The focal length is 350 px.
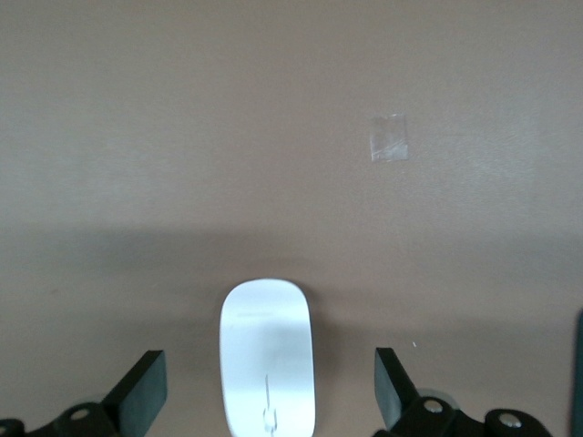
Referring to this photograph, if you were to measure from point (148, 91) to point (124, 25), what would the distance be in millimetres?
47

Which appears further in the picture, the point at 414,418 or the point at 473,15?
the point at 473,15

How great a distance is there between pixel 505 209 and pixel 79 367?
307 mm

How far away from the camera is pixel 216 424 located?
0.242 metres

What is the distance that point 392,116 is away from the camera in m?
0.227

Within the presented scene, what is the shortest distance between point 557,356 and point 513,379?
0.102ft

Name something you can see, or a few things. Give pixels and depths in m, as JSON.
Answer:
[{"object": "mouse", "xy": [268, 350], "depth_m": 0.220}]

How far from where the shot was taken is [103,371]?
24.5cm

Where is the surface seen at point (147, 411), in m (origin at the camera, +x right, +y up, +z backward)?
(-0.055, -0.070, -0.130)

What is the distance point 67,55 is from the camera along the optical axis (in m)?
0.238

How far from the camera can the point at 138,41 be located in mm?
234

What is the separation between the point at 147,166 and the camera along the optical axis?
237mm

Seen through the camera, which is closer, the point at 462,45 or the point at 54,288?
the point at 462,45

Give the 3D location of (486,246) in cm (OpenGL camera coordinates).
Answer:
(12.4, -1.5, -22.6)

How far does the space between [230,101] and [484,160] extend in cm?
16.8

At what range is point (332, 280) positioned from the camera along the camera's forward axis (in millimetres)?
233

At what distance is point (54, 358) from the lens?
24.7 centimetres

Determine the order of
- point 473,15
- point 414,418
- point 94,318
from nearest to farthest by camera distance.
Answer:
point 414,418 < point 473,15 < point 94,318
